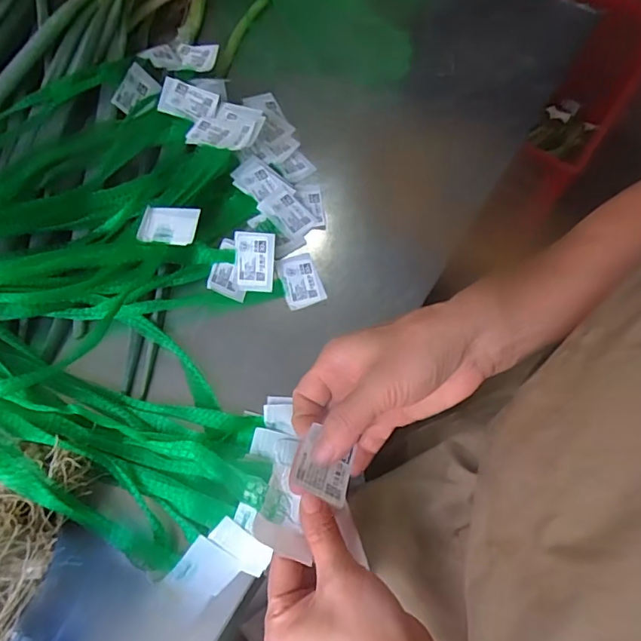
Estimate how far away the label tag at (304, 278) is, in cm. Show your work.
Edge pixels: (291, 256), (309, 306)
Physical size ≈ 5.5 cm
Size in the image = sqrt((309 - 291)^2 + (306 - 256)^2) = 53 px
Focal length ≈ 500 px
Depth = focal length * physical size / size in the image = 500 * 5.5 / 53 = 51.9 cm
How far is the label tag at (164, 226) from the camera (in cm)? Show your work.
Edge pixels: (140, 222), (197, 228)
Physical size ≈ 5.5 cm
Size in the image = sqrt((197 - 140)^2 + (228 - 222)^2) = 57 px
Depth = focal length * physical size / size in the image = 500 * 5.5 / 57 = 48.2 cm
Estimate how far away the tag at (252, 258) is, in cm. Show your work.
Edge pixels: (255, 232), (255, 292)
Physical size ≈ 6.1 cm
Size in the image = 292 - 232 = 60 px
Depth = focal length * physical size / size in the image = 500 * 6.1 / 60 = 50.8 cm
